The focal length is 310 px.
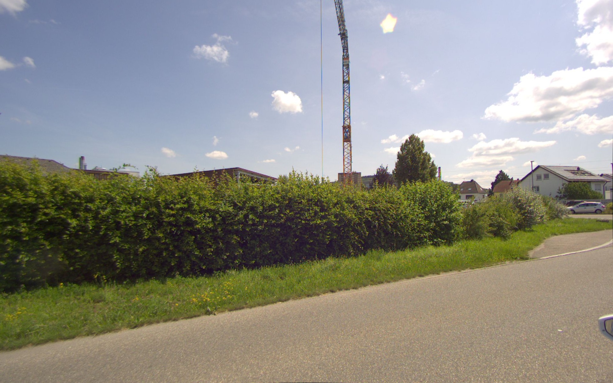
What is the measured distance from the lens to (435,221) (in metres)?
12.2

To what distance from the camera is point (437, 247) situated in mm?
10346

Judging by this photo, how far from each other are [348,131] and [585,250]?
43.2 metres

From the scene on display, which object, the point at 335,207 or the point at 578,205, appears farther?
the point at 578,205

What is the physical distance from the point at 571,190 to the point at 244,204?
7965 centimetres

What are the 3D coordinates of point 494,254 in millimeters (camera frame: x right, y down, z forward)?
(5695, 1787, 9635)

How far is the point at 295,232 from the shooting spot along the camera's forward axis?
865 cm

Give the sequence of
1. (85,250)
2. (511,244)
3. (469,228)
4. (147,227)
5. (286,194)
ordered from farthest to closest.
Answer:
(469,228) → (511,244) → (286,194) → (147,227) → (85,250)

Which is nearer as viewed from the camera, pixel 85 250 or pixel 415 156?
pixel 85 250

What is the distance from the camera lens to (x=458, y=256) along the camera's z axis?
28.6ft

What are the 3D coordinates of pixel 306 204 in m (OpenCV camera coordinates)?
(-0.05, 0.28, 8.74)

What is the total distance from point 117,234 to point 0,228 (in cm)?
172

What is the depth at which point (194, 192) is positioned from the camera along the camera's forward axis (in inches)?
288

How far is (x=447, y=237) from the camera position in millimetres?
13313

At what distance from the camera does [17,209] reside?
562 cm

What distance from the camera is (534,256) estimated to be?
31.1 ft

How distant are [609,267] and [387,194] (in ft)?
19.1

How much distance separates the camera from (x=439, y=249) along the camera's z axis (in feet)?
34.3

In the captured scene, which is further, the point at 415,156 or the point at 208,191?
the point at 415,156

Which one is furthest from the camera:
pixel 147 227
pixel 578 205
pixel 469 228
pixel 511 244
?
pixel 578 205

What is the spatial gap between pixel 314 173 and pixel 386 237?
341 centimetres

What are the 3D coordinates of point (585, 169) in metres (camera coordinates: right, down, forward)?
(66.31, -5.52, 75.46)

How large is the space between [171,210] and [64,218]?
1.86 m
